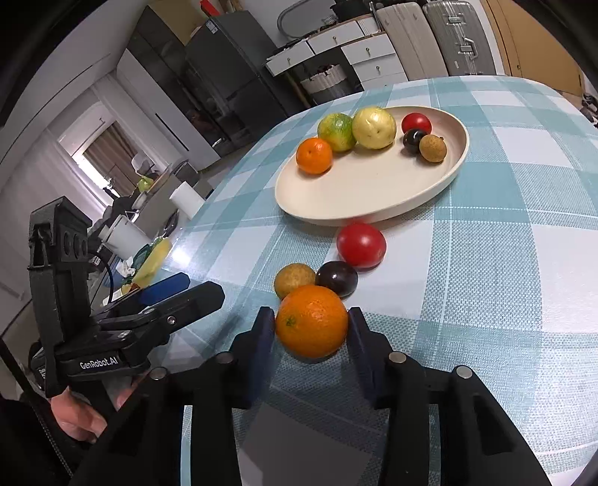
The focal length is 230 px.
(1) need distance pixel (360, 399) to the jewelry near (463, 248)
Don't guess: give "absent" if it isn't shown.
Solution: absent
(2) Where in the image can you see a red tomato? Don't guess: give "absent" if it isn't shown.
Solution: (361, 245)
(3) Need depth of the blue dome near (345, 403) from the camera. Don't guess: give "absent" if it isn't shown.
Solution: absent
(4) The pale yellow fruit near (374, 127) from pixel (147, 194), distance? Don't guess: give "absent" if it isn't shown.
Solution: The real-world distance between the pale yellow fruit near (374, 127) and pixel (147, 194) is approximately 140.2 cm.
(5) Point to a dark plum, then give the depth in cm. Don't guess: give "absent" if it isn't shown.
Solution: (336, 279), 13.9 cm
